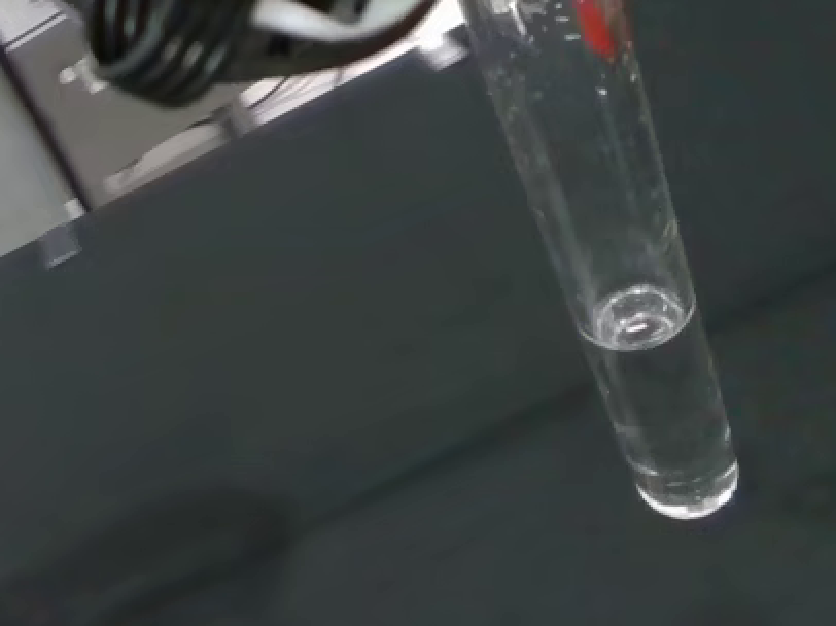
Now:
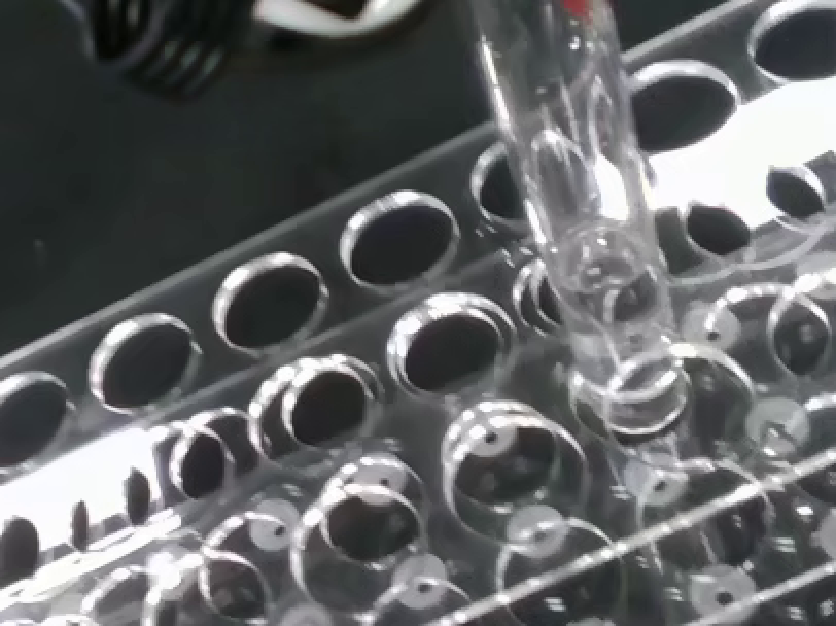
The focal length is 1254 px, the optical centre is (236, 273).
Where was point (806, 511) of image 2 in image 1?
out of view
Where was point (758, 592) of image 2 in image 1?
out of view
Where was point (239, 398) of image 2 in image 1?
out of view
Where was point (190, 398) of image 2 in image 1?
out of view
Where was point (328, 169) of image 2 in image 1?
out of view
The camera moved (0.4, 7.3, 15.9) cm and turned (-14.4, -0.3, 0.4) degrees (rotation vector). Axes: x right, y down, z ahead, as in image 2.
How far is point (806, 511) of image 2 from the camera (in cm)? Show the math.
In image 1: out of view, so can't triangulate
Depth ≈ 21.9 cm
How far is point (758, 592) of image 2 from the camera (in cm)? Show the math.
In image 1: out of view, so can't triangulate
Depth ≈ 20.6 cm
